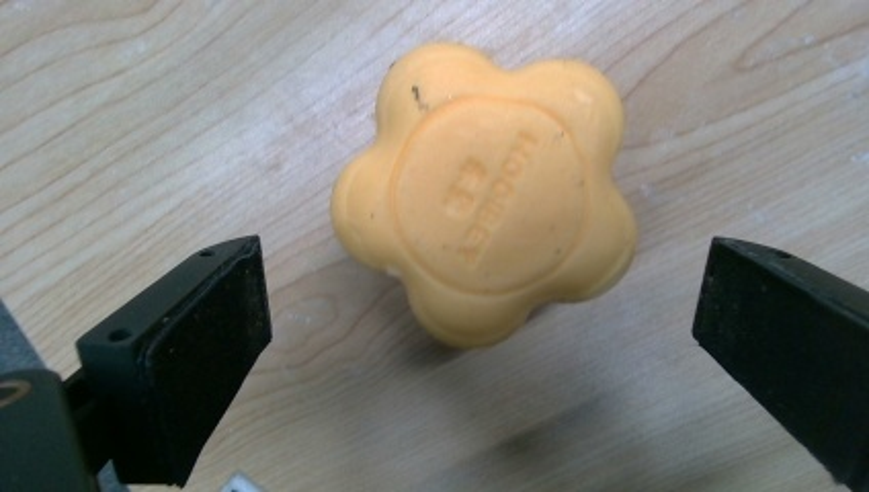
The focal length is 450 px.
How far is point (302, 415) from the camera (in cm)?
13.4
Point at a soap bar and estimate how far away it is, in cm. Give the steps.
Position in the image: (480, 210)
Opposite edges: (333, 196), (622, 196)
Apparent size = 622 - 333 = 289 px
Real size ≈ 5.8 cm
Distance from the camera = focal length * real size / apparent size = 450 * 5.8 / 289 = 9.0 cm
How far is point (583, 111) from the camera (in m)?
0.08
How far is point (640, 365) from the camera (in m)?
0.12
